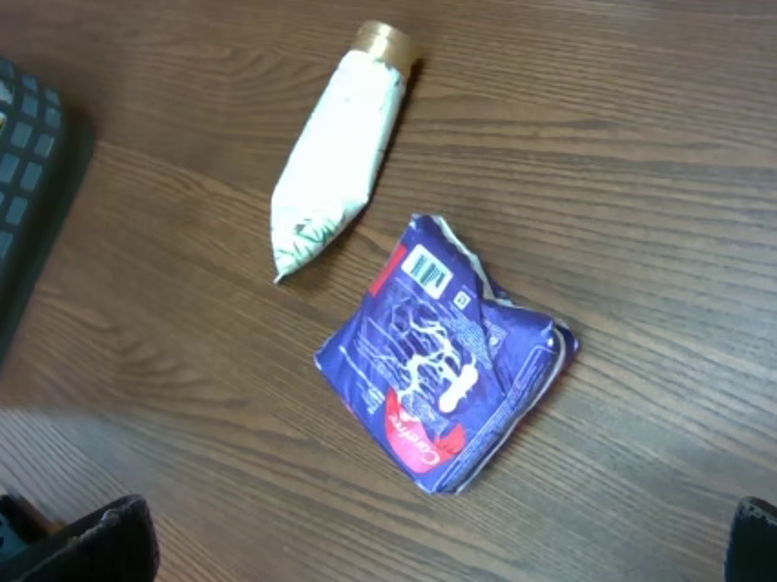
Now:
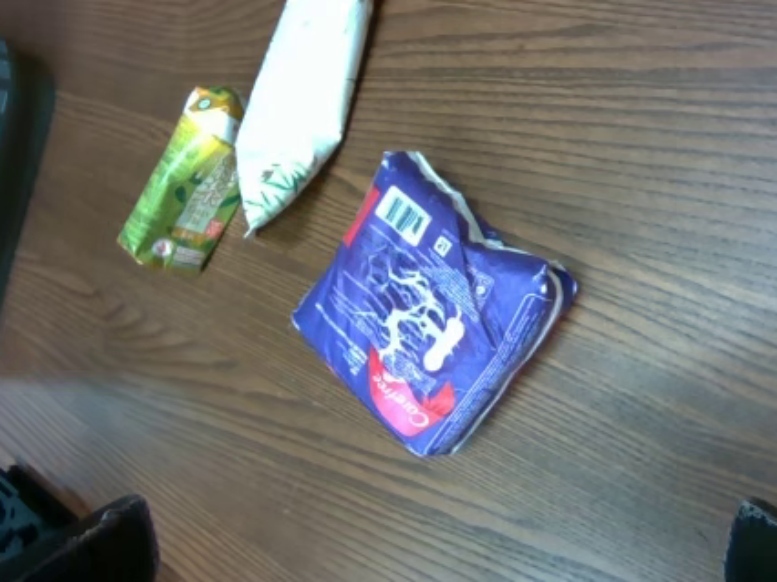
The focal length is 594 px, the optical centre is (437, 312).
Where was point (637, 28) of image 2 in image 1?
[637, 126]
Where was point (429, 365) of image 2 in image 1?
[443, 407]
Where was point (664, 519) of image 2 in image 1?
[652, 563]
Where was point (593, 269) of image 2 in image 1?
[593, 329]
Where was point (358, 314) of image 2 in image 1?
[379, 358]
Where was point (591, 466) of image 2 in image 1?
[585, 511]
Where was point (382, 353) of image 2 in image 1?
[400, 393]
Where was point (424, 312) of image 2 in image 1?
[441, 358]
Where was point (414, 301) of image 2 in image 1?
[433, 348]
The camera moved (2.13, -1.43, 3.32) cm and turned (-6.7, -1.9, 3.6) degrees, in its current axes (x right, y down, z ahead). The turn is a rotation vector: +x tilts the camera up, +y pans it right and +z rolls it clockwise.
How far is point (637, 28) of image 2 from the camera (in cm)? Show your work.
Same point in image 1: (637, 126)
Lens distortion: small
Without the rotation = (637, 126) rotated by (6.7, 1.9, -3.6) degrees = (654, 30)
Disparity in x = 654 − 637 = 17 px
Pixels from centre = 654 − 437 = 217 px
Depth = (focal length × move right − pixels from centre × move ahead) ÷ disparity = (594 × 2.13 − 217 × 3.32) ÷ 17 = (1265.22 − 720.44) ÷ 17 = 544.78 ÷ 17 = 32.0 cm
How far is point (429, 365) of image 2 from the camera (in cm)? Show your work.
Same point in image 1: (443, 407)
Lens distortion: small
Without the rotation = (443, 407) rotated by (6.7, 1.9, -3.6) degrees = (466, 336)
Disparity in x = 466 − 429 = 37 px
Pixels from centre = 466 − 437 = 29 px
Depth = (focal length × move right − pixels from centre × move ahead) ÷ disparity = (594 × 2.13 − 29 × 3.32) ÷ 37 = (1265.22 − 96.28) ÷ 37 = 1168.94 ÷ 37 = 31.6 cm
